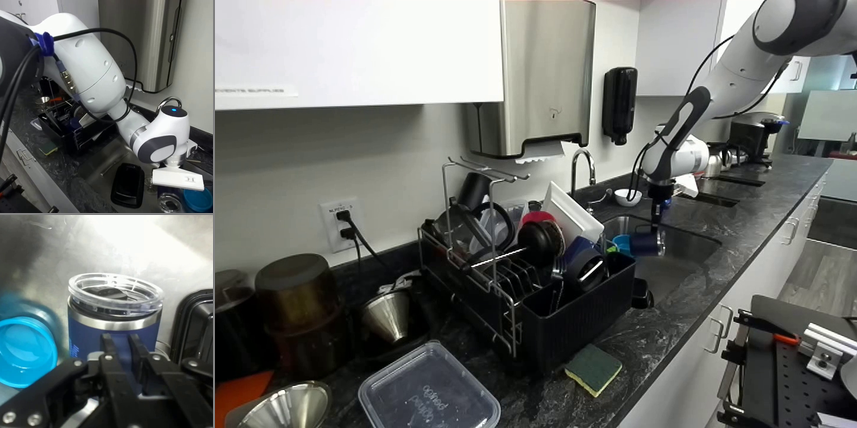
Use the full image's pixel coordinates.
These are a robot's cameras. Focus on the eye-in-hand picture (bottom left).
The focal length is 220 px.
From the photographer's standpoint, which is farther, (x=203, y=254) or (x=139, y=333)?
(x=203, y=254)

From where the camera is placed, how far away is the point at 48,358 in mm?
363

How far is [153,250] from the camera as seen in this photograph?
1.048ft

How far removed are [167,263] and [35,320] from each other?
0.214 metres

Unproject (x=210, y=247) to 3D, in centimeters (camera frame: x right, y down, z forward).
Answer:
(14.1, -10.2, 31.8)

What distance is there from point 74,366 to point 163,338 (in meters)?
0.276

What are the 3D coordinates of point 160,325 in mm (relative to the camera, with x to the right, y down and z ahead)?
(86, 6, 360)

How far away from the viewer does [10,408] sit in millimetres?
82

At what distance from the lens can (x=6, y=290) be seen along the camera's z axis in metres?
0.329

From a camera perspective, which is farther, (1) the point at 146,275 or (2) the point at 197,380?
(1) the point at 146,275

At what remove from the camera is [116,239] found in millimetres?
314

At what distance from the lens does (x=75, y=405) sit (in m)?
0.119

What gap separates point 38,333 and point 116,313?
0.220 metres

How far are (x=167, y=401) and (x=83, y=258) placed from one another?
0.266 m

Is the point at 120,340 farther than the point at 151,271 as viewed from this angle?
No

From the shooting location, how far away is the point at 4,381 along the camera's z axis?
325 mm

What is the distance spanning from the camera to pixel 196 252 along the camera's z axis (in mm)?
320
